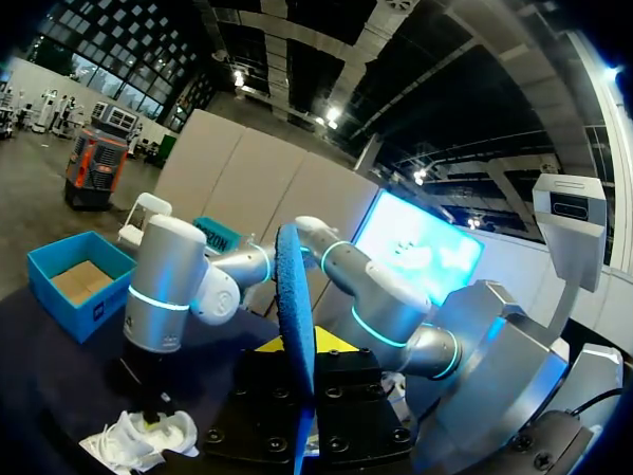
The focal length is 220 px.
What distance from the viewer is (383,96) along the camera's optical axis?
4.335 m

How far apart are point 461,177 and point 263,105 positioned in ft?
22.861

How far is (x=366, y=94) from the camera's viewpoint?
15.012 ft

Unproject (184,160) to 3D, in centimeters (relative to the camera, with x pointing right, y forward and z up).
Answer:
(-150.0, 212.6, 89.5)

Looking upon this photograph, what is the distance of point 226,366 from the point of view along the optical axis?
0.623m

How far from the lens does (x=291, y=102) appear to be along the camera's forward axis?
649.9 centimetres

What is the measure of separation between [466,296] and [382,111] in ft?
18.782

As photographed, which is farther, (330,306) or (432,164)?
(432,164)

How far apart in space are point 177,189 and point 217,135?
762mm

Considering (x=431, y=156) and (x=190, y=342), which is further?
(x=431, y=156)

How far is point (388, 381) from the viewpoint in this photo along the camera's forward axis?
1.975 metres

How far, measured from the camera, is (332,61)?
3897 millimetres

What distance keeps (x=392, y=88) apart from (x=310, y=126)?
12.156ft

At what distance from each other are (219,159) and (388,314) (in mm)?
2379

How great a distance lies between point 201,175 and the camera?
2.157 m

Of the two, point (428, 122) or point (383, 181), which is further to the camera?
point (383, 181)

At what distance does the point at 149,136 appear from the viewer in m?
5.018

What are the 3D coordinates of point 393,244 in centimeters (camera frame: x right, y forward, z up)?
(66.3, 184.1, -6.1)

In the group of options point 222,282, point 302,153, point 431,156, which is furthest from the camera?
point 431,156

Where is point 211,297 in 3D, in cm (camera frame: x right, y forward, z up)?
(-16.1, 30.9, -9.3)

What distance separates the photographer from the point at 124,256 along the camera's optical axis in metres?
0.595

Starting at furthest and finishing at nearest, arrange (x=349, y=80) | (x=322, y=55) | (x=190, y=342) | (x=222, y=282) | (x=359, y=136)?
(x=359, y=136), (x=349, y=80), (x=322, y=55), (x=190, y=342), (x=222, y=282)

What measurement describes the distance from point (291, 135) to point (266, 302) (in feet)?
21.110
